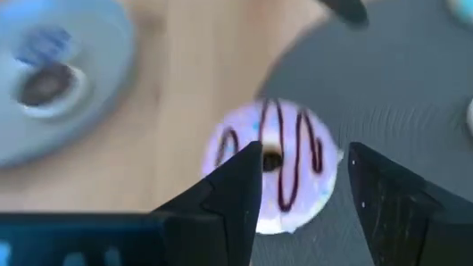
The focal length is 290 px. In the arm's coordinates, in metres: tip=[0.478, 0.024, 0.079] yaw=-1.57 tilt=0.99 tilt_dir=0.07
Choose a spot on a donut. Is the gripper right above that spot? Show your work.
Donut: pixel (274, 121)
Going straight down, the gripper lands at: (310, 208)
Gap right in the image ≈ -0.019 m
Gap up in the image ≈ 0.051 m
Image right, in the arm's axes = (cos(yaw), sin(yaw)) = (cos(-1.57), sin(-1.57)) = (0.001, -1.000)
Image up, in the arm's axes = (-sin(yaw), cos(yaw)) = (1.000, 0.001)
Move = gap right · image right + gap up · image up = -0.019 · (0.001, -1.000) + 0.051 · (1.000, 0.001) = (0.051, 0.019) m
New position = tip + move = (0.478, 0.024) + (0.051, 0.019) = (0.529, 0.043) m
Length of the move = √(0.051² + 0.019²) = 0.054 m
Lined up (within 0.02 m)? 0.054 ≥ 0.02, so no
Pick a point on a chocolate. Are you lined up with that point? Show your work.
Chocolate: pixel (47, 84)
Going straight down, the gripper lands at: (310, 208)
Gap right in the image ≈ -0.197 m
Gap up in the image ≈ 0.099 m
Image right, in the arm's axes = (cos(yaw), sin(yaw)) = (cos(-1.57), sin(-1.57)) = (0.001, -1.000)
Image up, in the arm's axes = (-sin(yaw), cos(yaw)) = (1.000, 0.001)
Move = gap right · image right + gap up · image up = -0.197 · (0.001, -1.000) + 0.099 · (1.000, 0.001) = (0.099, 0.197) m
New position = tip + move = (0.478, 0.024) + (0.099, 0.197) = (0.577, 0.221) m
Length of the move = √(0.099² + 0.197²) = 0.220 m
Lined up (within 0.02 m)? 0.220 ≥ 0.02, so no
